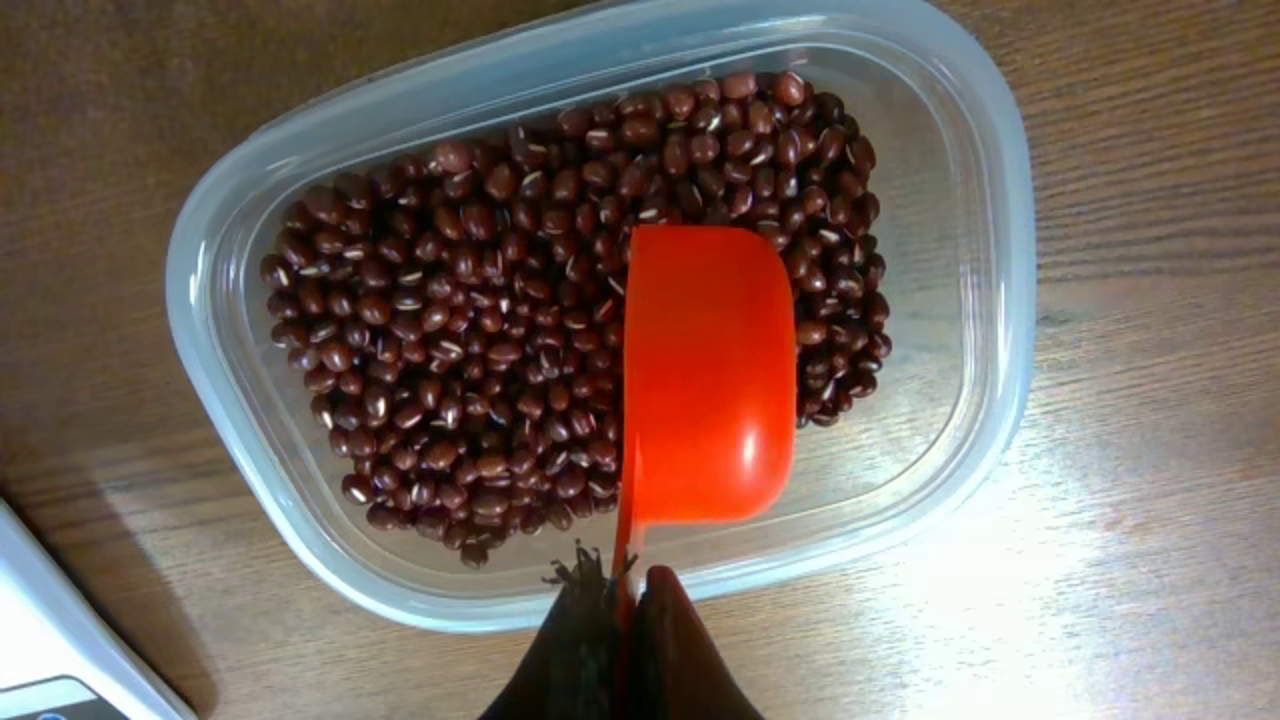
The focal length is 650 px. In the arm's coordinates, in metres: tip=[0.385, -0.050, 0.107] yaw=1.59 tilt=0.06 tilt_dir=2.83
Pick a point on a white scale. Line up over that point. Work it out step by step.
White scale: pixel (73, 677)
Spot straight below the gripper: (632, 523)
Gap right in the image: about -0.199 m
Gap up in the image: about -0.123 m
Image right, in the arm's axes = (cos(yaw), sin(yaw)) = (cos(1.59), sin(1.59)) = (-0.019, 1.000)
Image up, in the arm's axes = (-sin(yaw), cos(yaw)) = (-1.000, -0.019)
Move = gap right * image right + gap up * image up = -0.199 * (-0.019, 1.000) + (-0.123) * (-1.000, -0.019) = (0.127, -0.197) m
Goal = tip + move = (0.385, -0.050) + (0.127, -0.197) = (0.512, -0.247) m
Distance to move = sqrt(0.127^2 + (-0.197)^2) = 0.234 m
Lined up to begin with (within 0.02 m)? 0.234 >= 0.02, so no
